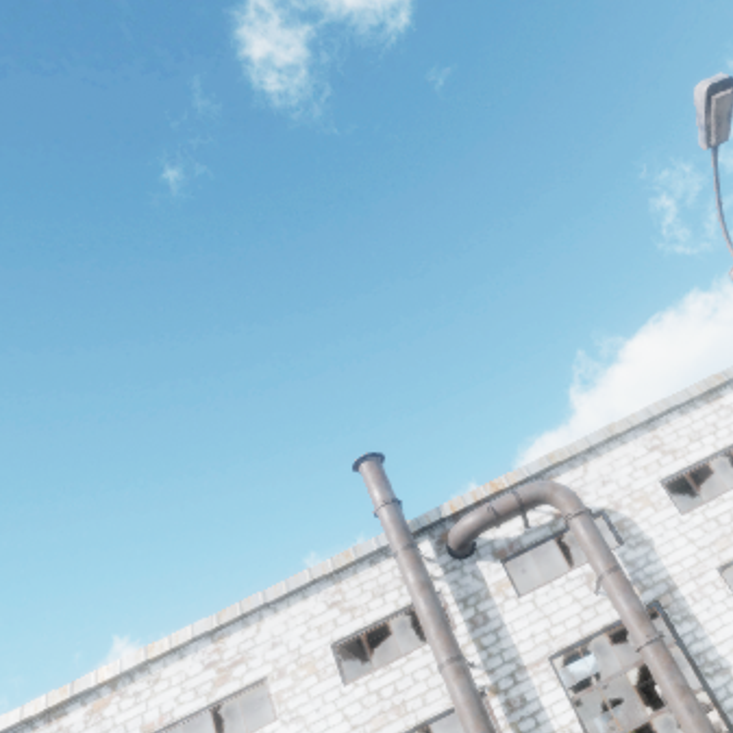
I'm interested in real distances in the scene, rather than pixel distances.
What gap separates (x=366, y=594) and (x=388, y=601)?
0.59 m

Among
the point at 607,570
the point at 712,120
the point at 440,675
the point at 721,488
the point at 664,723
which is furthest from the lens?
the point at 664,723

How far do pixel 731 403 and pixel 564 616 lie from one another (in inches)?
286

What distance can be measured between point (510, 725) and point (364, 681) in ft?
11.5

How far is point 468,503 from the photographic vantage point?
1736cm

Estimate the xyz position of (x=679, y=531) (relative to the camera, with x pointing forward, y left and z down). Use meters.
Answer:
(15.69, -7.65, 4.15)

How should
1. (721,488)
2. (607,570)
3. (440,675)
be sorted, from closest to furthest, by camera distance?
1. (607,570)
2. (440,675)
3. (721,488)

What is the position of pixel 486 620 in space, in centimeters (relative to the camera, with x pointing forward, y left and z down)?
(1593, -288, 613)

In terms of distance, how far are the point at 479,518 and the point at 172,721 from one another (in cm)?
843

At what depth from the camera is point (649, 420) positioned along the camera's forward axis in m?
17.3

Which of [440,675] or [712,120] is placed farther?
[440,675]

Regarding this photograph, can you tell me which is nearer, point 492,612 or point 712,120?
point 712,120

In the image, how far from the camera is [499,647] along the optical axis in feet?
50.9

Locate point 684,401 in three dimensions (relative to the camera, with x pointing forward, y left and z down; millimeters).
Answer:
(17207, -8451, 1034)

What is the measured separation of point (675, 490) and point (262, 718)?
1694 centimetres

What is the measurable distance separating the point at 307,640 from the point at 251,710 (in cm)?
915

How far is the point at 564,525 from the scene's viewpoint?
16.6 m

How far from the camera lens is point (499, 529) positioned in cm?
1705

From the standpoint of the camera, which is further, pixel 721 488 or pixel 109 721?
pixel 721 488

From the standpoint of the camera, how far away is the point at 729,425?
55.1 ft

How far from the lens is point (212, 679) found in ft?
56.0

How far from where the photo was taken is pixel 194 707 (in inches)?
662

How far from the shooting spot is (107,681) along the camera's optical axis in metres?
17.6
